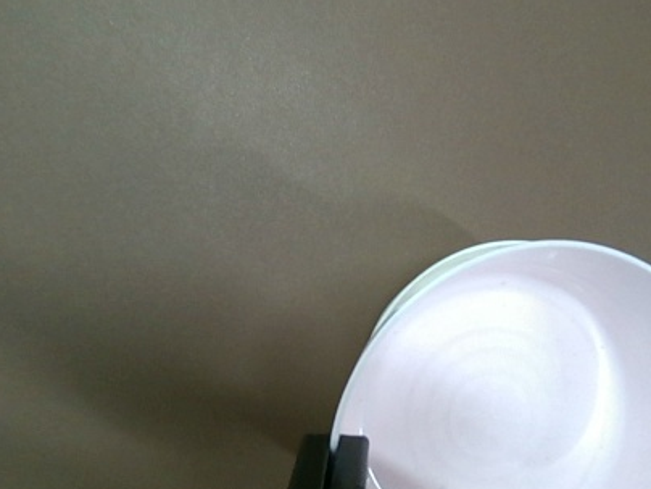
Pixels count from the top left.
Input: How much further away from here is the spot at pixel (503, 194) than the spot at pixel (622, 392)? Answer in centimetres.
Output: About 6.6 cm
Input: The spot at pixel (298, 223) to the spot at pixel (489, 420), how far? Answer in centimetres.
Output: About 10.6 cm
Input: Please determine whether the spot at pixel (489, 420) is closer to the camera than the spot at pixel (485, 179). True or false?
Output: True
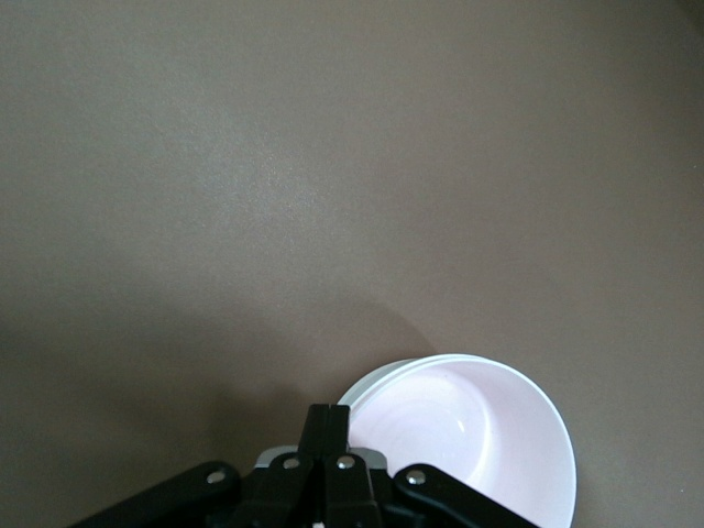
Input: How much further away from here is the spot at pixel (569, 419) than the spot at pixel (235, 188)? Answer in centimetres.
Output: About 4.8 cm
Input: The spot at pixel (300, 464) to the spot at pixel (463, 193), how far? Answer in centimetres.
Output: About 16.3 cm
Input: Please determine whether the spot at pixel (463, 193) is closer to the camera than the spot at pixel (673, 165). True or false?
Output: True
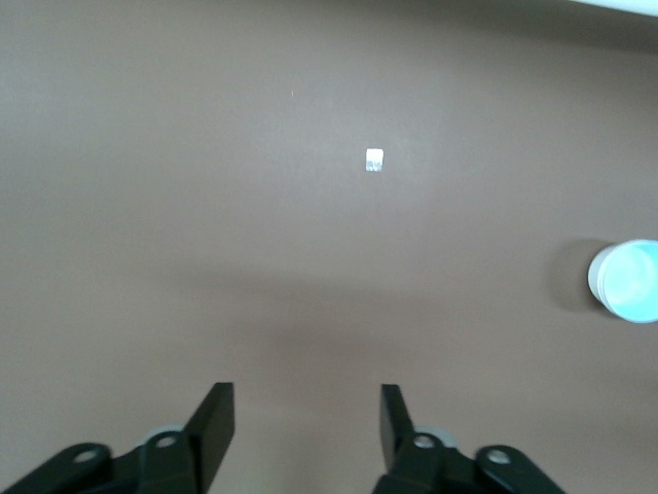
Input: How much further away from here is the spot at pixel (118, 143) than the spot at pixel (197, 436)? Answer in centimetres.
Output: About 49.5 cm
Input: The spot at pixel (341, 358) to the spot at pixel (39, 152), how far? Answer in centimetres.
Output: About 58.0 cm
